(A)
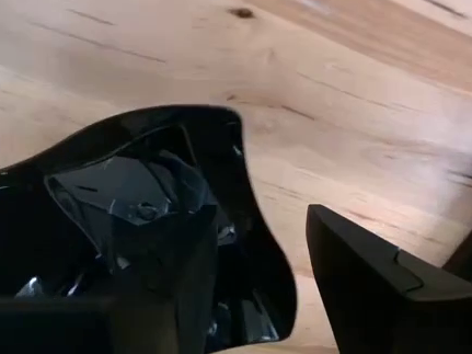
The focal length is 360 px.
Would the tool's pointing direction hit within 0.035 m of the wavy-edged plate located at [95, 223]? No.
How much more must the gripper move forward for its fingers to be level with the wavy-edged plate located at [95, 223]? 0.005 m.
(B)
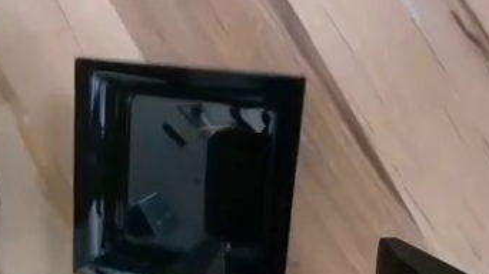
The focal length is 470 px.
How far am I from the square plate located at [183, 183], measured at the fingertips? 0.042 m.
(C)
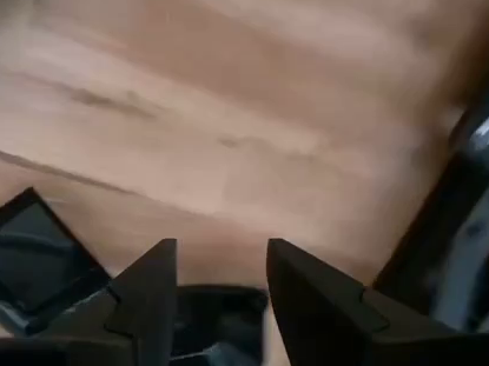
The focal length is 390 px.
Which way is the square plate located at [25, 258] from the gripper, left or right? Left.
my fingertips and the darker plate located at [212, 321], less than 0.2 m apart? Yes.
